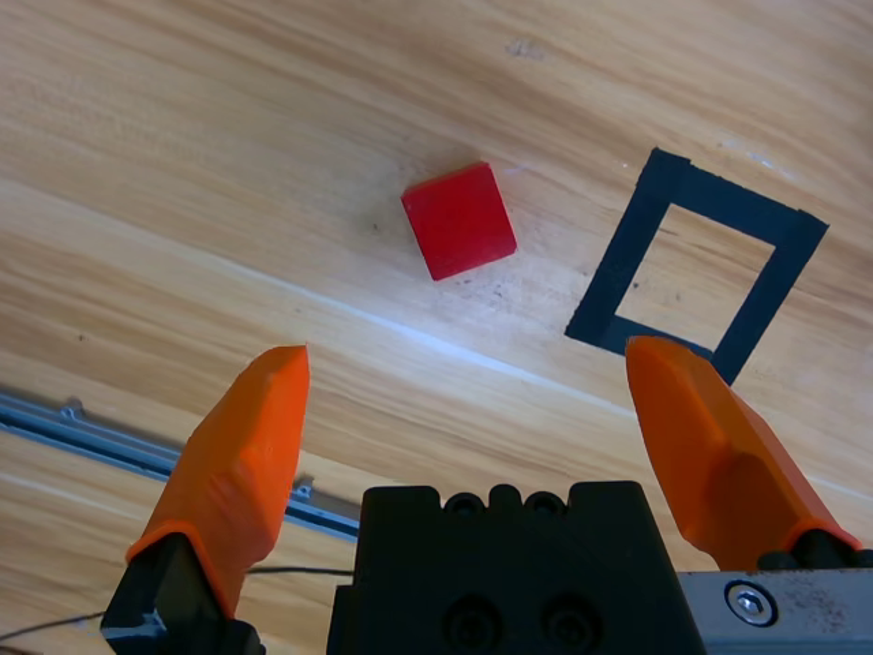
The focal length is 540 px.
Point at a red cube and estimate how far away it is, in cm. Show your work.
Position in the image: (457, 220)
Opposite edges: (443, 174), (476, 267)
Apparent span = √((476 - 443)² + (267 - 174)²) = 99 px
Real span ≈ 4.2 cm
Distance = focal length × real span / apparent span = 540 × 4.2 / 99 = 22.9 cm
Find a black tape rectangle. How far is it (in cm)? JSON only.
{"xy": [625, 244], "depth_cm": 27.5}
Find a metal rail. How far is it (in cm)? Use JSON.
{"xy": [83, 423], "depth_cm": 29.8}
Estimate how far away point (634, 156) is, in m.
0.261
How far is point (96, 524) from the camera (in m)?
0.323
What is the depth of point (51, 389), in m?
0.296
